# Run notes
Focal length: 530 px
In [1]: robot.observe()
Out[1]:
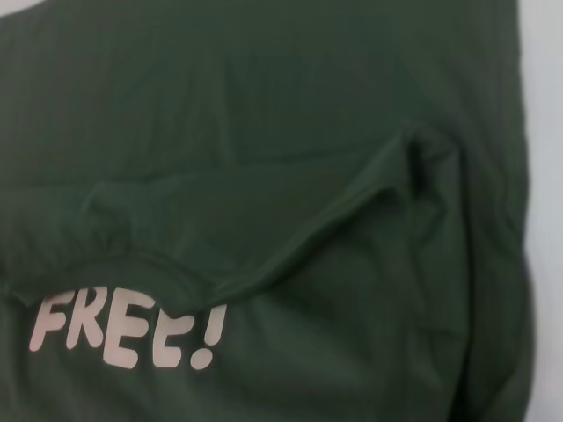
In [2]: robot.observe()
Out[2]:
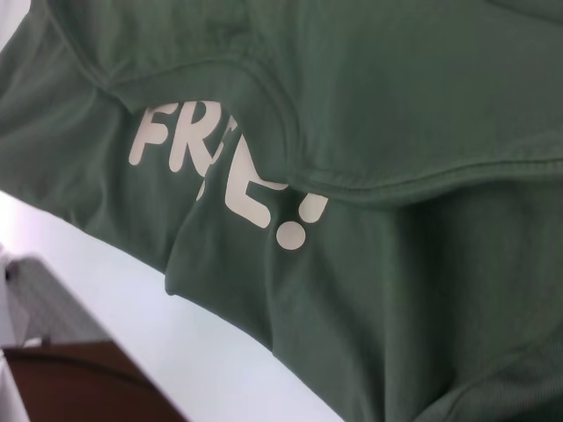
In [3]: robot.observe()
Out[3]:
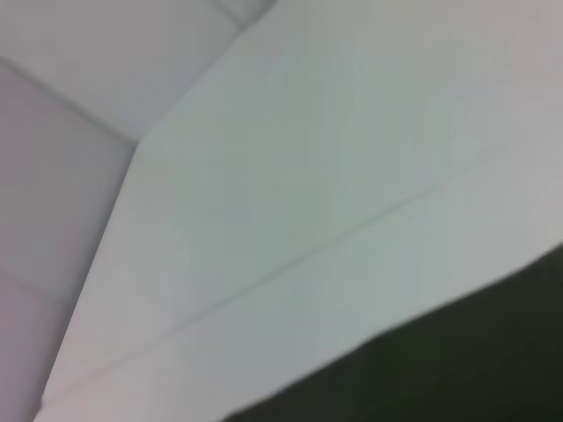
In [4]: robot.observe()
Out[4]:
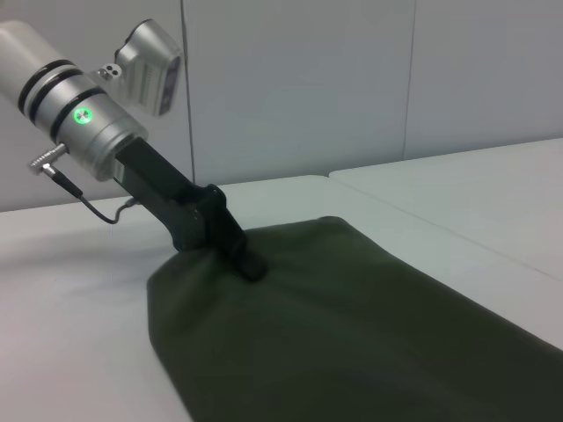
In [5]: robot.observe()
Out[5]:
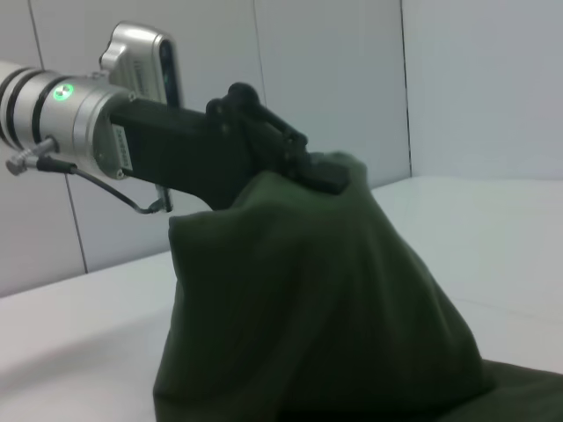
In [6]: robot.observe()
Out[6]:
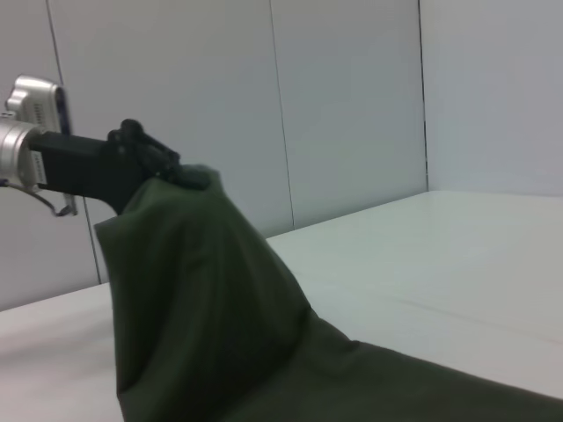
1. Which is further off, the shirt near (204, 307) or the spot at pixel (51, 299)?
spot at pixel (51, 299)
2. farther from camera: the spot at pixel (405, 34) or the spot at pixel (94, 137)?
spot at pixel (405, 34)
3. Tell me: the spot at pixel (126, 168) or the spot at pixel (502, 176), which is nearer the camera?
spot at pixel (126, 168)
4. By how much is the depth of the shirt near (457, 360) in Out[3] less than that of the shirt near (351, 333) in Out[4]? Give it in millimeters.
109
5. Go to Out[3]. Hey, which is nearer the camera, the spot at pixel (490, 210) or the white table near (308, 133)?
spot at pixel (490, 210)
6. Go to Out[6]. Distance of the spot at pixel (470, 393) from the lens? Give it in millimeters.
394
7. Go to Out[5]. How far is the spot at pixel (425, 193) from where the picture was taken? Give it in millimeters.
1091
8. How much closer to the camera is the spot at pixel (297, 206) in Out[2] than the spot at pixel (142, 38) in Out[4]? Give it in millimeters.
224
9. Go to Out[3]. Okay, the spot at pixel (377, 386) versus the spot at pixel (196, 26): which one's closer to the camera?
spot at pixel (377, 386)
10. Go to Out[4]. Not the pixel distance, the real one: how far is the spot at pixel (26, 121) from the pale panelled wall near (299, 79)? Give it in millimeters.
387
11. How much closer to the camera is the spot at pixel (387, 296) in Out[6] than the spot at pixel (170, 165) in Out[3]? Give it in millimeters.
306
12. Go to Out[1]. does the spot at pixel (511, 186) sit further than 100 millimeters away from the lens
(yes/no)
Yes.
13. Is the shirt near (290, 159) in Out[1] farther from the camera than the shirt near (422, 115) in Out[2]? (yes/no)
Yes.
